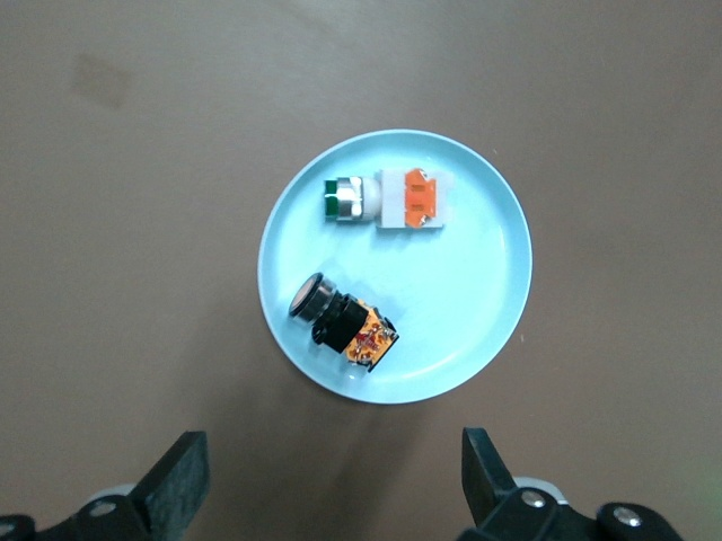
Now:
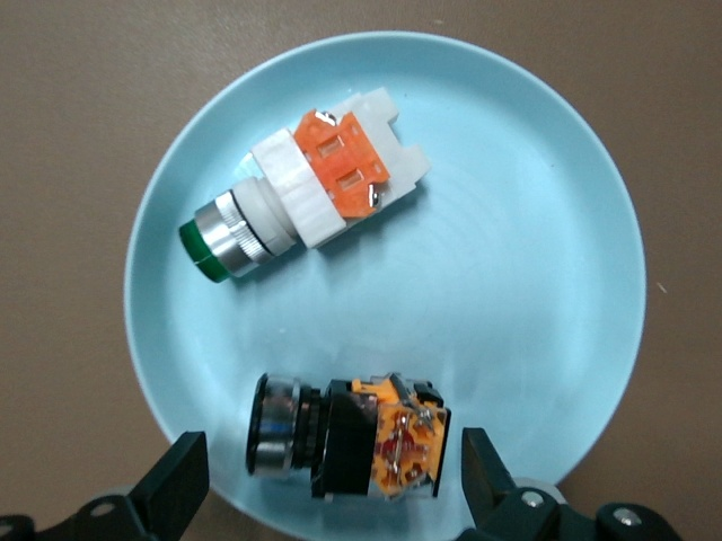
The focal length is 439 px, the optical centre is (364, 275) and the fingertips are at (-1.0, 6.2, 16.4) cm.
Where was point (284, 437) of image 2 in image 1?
[320, 307]
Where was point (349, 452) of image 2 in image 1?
[343, 330]
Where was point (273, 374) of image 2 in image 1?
[324, 275]
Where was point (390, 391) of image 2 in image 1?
[373, 314]
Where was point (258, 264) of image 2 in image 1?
[351, 219]
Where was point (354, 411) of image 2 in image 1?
[356, 313]
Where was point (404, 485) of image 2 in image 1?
[358, 358]
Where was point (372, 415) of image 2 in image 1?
[363, 319]
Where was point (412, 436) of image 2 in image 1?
[375, 338]
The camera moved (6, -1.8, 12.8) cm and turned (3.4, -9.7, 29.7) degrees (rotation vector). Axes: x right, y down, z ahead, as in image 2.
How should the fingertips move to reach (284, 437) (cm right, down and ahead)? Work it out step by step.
Match in image 1: (320, 307)
Lens distortion: small
Without the rotation = (320, 307) rotated by (-3.4, 9.7, -29.7) degrees = (420, 331)
Disparity in x = 420 - 284 = 136 px
Pixels from centre = 420 - 364 = 56 px
Depth = (focal length * move right - pixels from centre * move ahead) / disparity = (439 * 6 - 56 * 12.8) / 136 = (2634 - 716.8) / 136 = 1917.2 / 136 = 14.1 cm
Right of the camera = (x - centre x) * depth / focal length = (284 - 364) * 14.1 / 439 = -2.6 cm
Down from the camera = (y - centre y) * depth / focal length = (437 - 275) * 14.1 / 439 = 5.2 cm
Offset = (right, down, depth) - fingertips = (-2.6, 5.2, 14.1) - (-1.0, 6.2, 16.4) = (-1.6, -1.0, -2.3) cm
Would closing now pinch that exact spot? maybe
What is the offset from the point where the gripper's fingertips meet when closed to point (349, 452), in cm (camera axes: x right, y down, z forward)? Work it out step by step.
Match in image 1: (343, 330)
Lens distortion: small
Without the rotation = (343, 330) rotated by (-3.4, 9.7, -29.7) degrees = (452, 341)
Disparity in y = 341 - 452 = -111 px
Pixels from centre = 341 - 275 = 66 px
Depth = (focal length * move down - pixels from centre * move ahead) / disparity = (439 * (-1.8) - 66 * 12.8) / (-111) = (-790.2 - 844.8) / (-111) = -1635 / (-111) = 14.7 cm
Right of the camera = (x - centre x) * depth / focal length = (349 - 364) * 14.7 / 439 = -0.5 cm
Down from the camera = (y - centre y) * depth / focal length = (452 - 275) * 14.7 / 439 = 5.9 cm
Offset = (right, down, depth) - fingertips = (-0.5, 5.9, 14.7) - (-1.0, 6.2, 16.4) = (0.5, -0.3, -1.7) cm
Would closing now pinch that exact spot? yes
